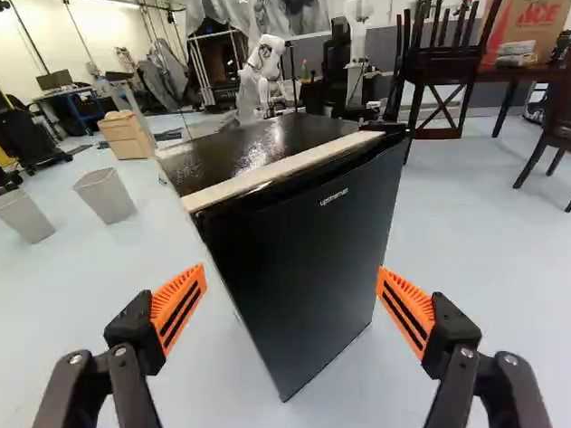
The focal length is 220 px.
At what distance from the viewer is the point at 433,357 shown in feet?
0.34

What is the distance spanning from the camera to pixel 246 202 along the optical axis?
318mm

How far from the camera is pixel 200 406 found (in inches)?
28.99

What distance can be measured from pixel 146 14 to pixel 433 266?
8734 mm

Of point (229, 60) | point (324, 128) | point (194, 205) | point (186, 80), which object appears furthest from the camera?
point (186, 80)

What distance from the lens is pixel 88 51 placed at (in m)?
5.40

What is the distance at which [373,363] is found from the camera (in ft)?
2.52

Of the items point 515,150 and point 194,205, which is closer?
point 194,205

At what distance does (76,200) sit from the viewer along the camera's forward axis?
7.818 ft

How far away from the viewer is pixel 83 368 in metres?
0.09

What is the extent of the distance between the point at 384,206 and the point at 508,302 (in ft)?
2.98

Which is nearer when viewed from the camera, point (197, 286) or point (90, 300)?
point (197, 286)

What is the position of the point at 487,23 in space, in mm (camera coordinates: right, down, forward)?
(1322, -1257, 1341)

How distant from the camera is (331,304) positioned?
0.59 m

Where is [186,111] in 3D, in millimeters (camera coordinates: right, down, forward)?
(-2716, -2821, 6181)

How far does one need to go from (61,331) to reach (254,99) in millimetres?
2687

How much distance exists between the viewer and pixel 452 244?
119.1cm

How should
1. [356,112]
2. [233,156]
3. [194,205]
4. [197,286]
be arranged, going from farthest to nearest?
[356,112], [233,156], [194,205], [197,286]

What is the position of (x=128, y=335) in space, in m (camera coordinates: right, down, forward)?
(-0.076, 0.059, 0.104)

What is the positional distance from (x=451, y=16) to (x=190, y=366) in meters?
3.40

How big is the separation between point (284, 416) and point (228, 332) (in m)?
0.39

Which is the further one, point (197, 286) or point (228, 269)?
point (228, 269)

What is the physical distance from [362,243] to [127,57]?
849.3 centimetres
